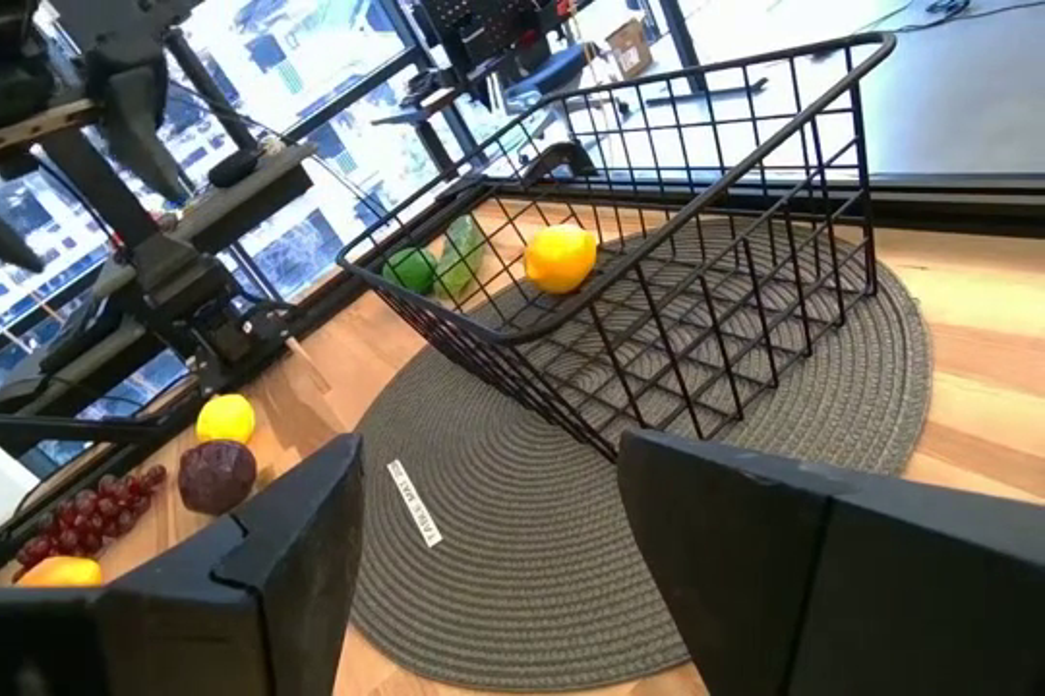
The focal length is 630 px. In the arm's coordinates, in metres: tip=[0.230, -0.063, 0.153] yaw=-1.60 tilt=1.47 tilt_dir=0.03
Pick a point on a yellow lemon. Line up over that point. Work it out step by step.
Yellow lemon: at (562, 252)
Going straight down, the gripper lands: below the picture
Error right in the picture ~ 0.027 m
Error up in the picture ~ 0.376 m
Picture right, in the arm's axes = (cos(yaw), sin(yaw)) = (cos(-1.60), sin(-1.60)) = (-0.029, -1.000)
Picture up, in the arm's axes = (-sin(yaw), cos(yaw)) = (1.000, -0.029)
Move = error right * picture right + error up * picture up = 0.027 * (-0.029, -1.000) + 0.376 * (1.000, -0.029) = (0.375, -0.038) m
New position = tip + move = (0.230, -0.063) + (0.375, -0.038) = (0.605, -0.101) m
Length of the move = sqrt(0.375**2 + (-0.038)**2) = 0.377 m
Lined up already (within 0.02 m)? 0.377 >= 0.02, so no
